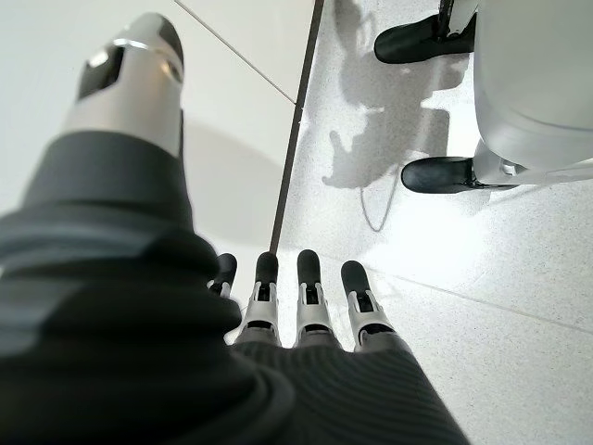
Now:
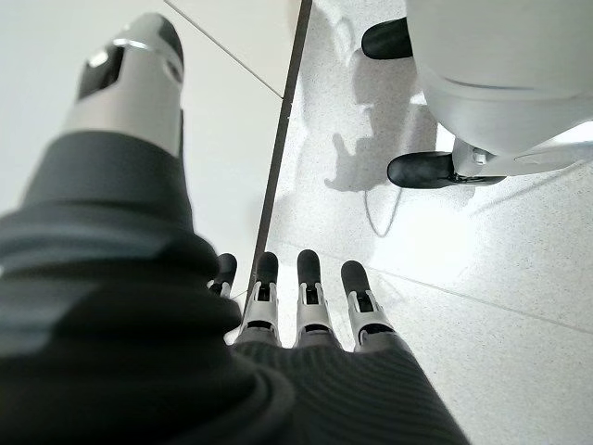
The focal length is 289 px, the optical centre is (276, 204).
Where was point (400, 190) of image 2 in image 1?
[413, 194]
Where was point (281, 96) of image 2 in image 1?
[293, 101]
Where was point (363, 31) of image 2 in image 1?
[376, 35]
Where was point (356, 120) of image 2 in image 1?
[368, 125]
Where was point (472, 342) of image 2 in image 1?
[488, 347]
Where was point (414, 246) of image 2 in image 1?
[429, 251]
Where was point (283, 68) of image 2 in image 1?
[295, 74]
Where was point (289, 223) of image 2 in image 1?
[301, 229]
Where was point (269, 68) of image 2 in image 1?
[282, 74]
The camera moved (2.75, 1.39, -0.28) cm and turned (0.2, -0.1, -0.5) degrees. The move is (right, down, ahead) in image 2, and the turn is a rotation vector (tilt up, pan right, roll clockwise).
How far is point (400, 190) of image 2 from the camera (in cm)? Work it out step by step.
In image 1: (413, 194)
Lens distortion: small
With the camera's turn undone = (413, 194) rotated by (-0.2, 0.1, 0.5) degrees = (414, 196)
Parallax in x = 414 - 400 = 14 px
Pixels from centre = 414 - 276 = 138 px
Depth = (focal length * move right - pixels from centre * move ahead) / parallax = (289 * 2.75 - 138 * (-0.28)) / 14 = (794.75 - (-38.64)) / 14 = 833.39 / 14 = 59.5 cm
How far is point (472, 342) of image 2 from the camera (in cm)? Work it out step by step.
In image 1: (488, 347)
Lens distortion: too large to triangulate
Depth: about 55.4 cm
